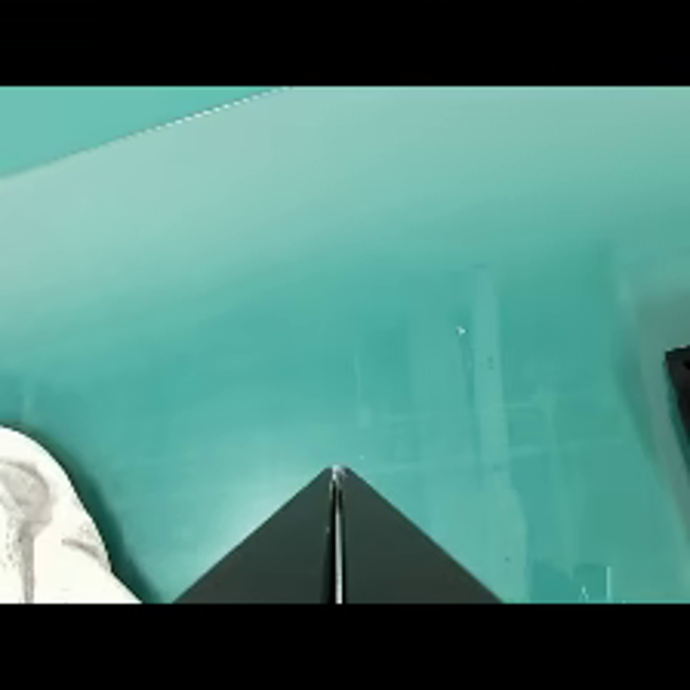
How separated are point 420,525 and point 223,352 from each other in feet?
0.721

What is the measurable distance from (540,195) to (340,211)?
0.161 metres

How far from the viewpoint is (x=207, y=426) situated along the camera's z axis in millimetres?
589

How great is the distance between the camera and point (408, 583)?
107 mm

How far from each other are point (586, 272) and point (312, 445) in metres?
0.242

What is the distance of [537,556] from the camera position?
1.579ft

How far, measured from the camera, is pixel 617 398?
1.610 feet

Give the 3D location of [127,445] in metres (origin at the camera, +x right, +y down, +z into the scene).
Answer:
(-0.148, 0.053, 0.611)

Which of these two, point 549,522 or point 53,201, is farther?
point 53,201

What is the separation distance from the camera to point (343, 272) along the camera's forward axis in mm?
586

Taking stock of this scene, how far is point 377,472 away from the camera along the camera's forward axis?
0.532 meters

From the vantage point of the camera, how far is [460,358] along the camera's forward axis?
534 millimetres

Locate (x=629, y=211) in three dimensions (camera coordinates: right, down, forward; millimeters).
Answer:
(243, -127, 522)

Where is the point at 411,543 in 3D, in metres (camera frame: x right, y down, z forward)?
(0.019, 0.028, 0.122)

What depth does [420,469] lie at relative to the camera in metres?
0.522

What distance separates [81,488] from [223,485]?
0.444 ft

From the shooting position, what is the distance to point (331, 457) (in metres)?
0.548

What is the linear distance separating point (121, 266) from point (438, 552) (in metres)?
0.593

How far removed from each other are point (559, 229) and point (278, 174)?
24.7 cm

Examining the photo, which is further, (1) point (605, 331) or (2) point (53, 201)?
(2) point (53, 201)
